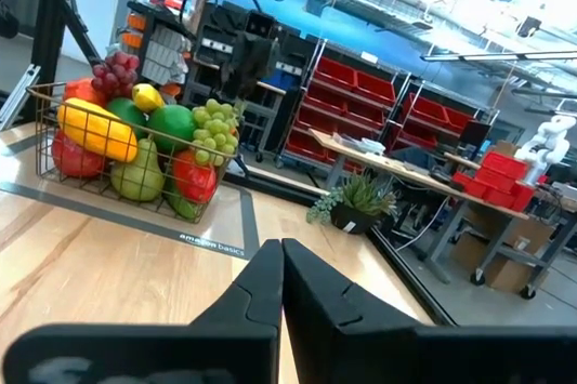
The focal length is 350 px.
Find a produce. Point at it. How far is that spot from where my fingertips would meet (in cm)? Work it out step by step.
Where the fingertips would meet: at (278, 252), depth: about 10.9 cm
Produce: at (107, 141), depth: about 45.8 cm
Forward = object depth - fingertip depth = 45.8 - 10.9 = 34.9 cm
Right of the fingertips: about -19.0 cm
Down from the fingertips: about -8.6 cm
Total distance = sqrt(forward^2 + right^2 + down^2) = sqrt(34.9^2 + (-19.0)^2 + (-8.6)^2) = 40.7 cm
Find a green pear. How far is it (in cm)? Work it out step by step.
Position in the image: (136, 175)
Edge pixels: (131, 162), (160, 193)
Span in pixels = sqrt((160 - 131)^2 + (193 - 162)^2) = 42 px
Physical span: about 6.2 cm
Distance = focal length * physical span / span in pixels = 350 * 6.2 / 42 = 51.7 cm
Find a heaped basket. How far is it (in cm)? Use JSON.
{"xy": [100, 162], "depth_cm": 49.7}
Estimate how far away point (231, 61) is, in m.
0.545
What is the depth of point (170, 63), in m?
2.590
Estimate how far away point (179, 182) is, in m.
0.505
